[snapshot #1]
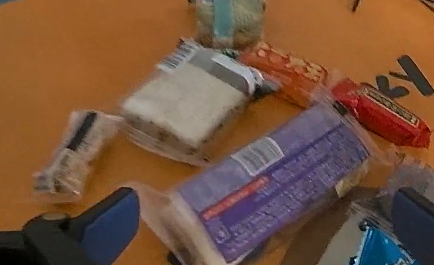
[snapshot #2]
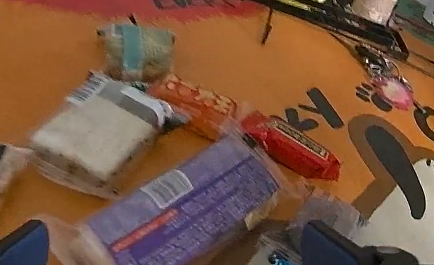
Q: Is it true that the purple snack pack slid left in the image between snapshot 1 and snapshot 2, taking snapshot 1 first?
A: yes
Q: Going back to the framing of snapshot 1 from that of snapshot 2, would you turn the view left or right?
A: left
